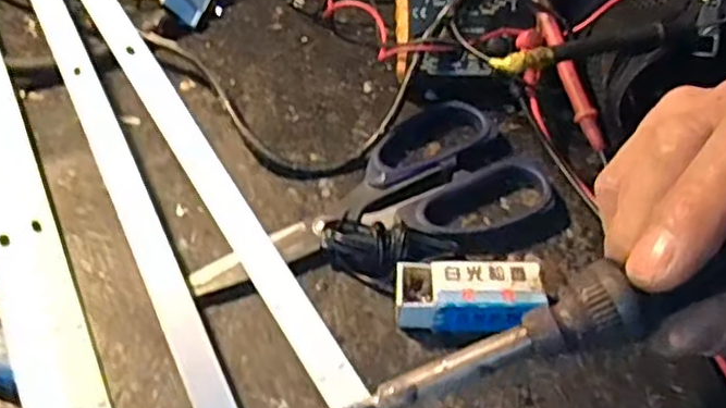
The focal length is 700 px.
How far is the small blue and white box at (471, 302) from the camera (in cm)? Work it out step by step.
Edges: (394, 297), (549, 298)
True size ≈ 6.5 cm
Size in the image = √((549 − 394)² + (298 − 297)²) = 155 px
Distance = focal length × true size ÷ size in the image = 700 × 6.5 ÷ 155 = 29.4 cm
